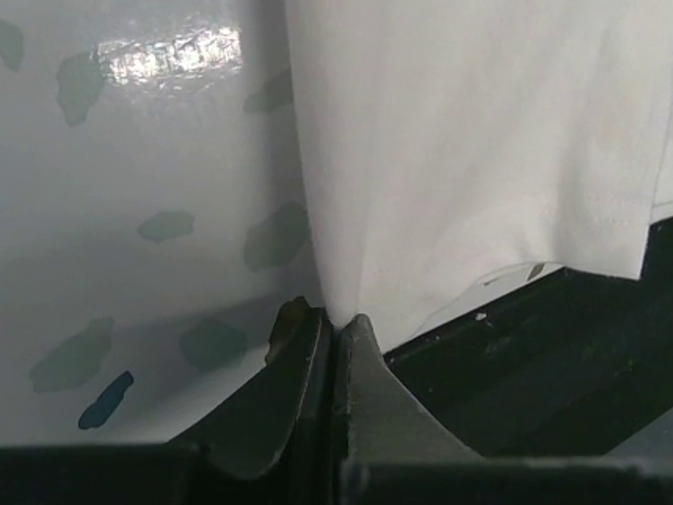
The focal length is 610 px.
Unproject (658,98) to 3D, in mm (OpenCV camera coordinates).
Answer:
(93, -45, 169)

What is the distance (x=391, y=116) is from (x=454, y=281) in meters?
0.055

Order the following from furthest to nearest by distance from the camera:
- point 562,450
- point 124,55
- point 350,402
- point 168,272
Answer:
point 562,450 → point 168,272 → point 124,55 → point 350,402

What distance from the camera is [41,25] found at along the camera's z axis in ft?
0.344

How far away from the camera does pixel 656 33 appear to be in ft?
0.539

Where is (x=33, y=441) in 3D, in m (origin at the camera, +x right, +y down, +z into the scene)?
(-0.066, 0.041, 0.139)

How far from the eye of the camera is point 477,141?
155 millimetres

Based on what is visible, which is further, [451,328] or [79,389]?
[451,328]

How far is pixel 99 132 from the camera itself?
117mm

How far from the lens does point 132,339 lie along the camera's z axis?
140 mm

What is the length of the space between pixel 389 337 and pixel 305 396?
8.2 cm

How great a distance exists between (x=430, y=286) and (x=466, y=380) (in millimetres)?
53

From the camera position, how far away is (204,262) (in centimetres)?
14.1

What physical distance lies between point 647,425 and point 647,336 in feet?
0.209

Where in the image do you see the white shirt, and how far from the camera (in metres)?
(520,58), 0.151 metres

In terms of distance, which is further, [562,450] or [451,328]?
[562,450]

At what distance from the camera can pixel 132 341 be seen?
5.51 inches

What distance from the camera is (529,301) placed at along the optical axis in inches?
8.13
